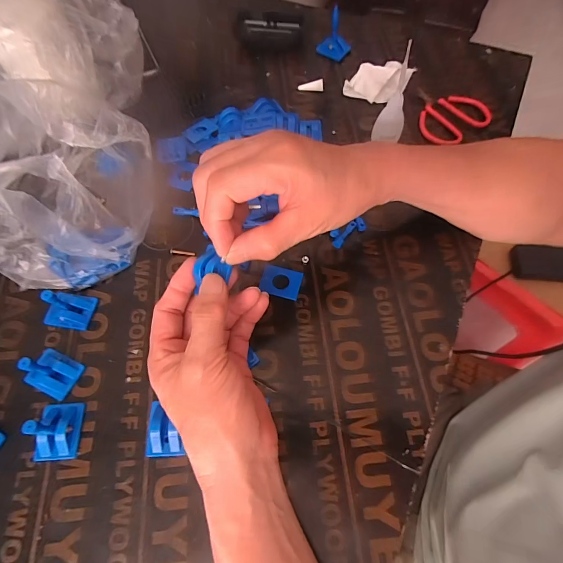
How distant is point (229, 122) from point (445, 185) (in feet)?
0.946

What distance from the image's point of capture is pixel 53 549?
264 mm

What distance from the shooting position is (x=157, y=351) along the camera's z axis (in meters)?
0.253

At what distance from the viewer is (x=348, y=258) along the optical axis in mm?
374

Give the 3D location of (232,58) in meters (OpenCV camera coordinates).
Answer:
(-0.074, -0.336, 0.523)

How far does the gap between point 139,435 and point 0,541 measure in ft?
0.396

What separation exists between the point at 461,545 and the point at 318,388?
19.5 centimetres

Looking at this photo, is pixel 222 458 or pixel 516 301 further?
pixel 516 301

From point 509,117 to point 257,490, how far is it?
525mm

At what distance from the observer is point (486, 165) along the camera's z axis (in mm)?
305

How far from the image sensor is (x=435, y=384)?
31.5 cm

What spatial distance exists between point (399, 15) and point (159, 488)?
2019mm

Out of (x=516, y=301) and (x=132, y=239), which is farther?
(x=516, y=301)

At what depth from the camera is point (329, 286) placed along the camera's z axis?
1.182ft

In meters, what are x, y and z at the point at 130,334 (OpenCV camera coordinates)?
(-0.148, 0.052, 0.339)

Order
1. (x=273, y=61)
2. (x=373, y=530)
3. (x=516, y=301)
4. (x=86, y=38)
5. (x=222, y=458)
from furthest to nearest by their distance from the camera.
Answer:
(x=516, y=301), (x=273, y=61), (x=86, y=38), (x=373, y=530), (x=222, y=458)

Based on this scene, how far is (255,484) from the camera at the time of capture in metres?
0.214

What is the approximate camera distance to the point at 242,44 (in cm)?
53.0

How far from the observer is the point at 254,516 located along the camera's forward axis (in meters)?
0.205

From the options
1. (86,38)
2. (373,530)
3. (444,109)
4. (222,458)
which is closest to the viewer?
(222,458)

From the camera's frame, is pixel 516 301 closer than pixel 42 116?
No

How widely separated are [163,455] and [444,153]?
0.356 metres

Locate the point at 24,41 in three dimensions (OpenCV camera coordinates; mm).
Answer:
(-276, -258, 372)
